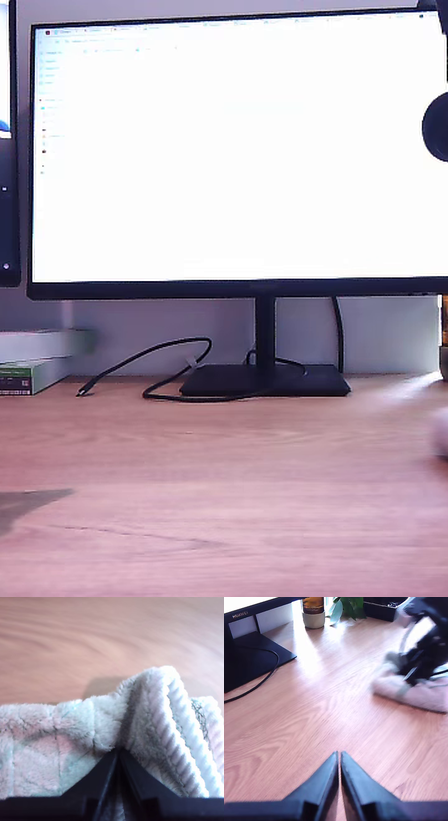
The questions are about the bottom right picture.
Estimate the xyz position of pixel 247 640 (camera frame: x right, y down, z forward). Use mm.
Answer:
(-224, -172, 556)

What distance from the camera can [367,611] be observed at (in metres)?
0.675

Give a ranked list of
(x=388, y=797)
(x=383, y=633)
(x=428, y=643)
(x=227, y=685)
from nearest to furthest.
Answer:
(x=388, y=797), (x=428, y=643), (x=227, y=685), (x=383, y=633)

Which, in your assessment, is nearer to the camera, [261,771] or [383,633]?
[261,771]

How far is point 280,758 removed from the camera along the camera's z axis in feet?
1.044

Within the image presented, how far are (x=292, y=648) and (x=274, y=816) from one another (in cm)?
53.6

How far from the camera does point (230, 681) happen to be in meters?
0.440

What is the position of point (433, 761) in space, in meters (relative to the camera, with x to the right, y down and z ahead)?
(0.139, 0.075, 0.320)

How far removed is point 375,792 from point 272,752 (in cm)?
26.8

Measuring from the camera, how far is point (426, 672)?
37.4 centimetres

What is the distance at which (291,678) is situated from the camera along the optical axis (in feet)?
1.512

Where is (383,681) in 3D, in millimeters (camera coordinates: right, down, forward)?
(90, -51, 417)

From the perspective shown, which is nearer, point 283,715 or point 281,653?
point 283,715

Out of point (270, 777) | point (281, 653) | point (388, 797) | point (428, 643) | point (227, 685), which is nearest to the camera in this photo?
point (388, 797)

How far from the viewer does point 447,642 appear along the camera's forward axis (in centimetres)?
33.9

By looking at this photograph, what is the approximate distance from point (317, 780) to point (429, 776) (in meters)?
0.255

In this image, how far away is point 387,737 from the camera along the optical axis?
1.139 feet

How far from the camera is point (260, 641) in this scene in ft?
1.822

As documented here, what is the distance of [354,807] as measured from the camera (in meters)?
0.086

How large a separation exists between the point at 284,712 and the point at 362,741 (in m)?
0.149

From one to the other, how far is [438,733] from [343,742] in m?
0.153

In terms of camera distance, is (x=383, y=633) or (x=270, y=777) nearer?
(x=270, y=777)

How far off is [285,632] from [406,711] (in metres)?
0.406
